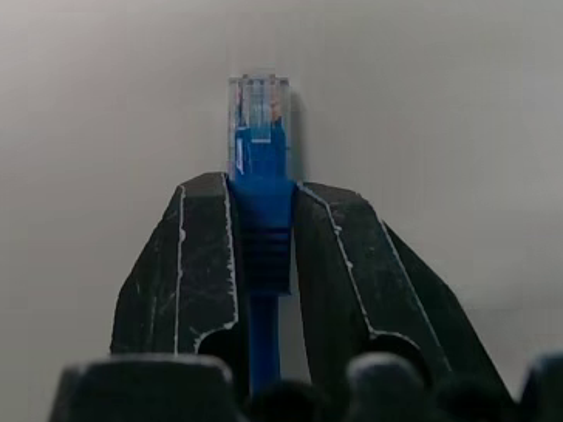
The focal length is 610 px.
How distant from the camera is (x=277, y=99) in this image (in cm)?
10.6

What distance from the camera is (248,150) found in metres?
0.111

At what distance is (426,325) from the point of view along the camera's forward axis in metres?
0.067

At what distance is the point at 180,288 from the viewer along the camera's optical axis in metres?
0.067

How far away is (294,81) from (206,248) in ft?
0.153

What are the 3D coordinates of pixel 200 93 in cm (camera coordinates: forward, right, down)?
(10.9, -1.5, -2.1)

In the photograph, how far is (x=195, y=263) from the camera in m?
0.073

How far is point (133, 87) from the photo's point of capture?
10.9cm

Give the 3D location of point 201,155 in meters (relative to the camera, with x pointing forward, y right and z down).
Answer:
(0.105, -0.014, -0.010)

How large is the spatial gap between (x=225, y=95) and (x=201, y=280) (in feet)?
0.166

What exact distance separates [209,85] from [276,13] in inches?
0.81

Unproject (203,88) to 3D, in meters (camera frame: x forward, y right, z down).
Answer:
(0.110, -0.014, -0.022)

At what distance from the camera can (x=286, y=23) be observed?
11.6 cm

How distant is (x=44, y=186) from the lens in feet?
0.336

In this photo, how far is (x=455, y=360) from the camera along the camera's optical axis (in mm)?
63
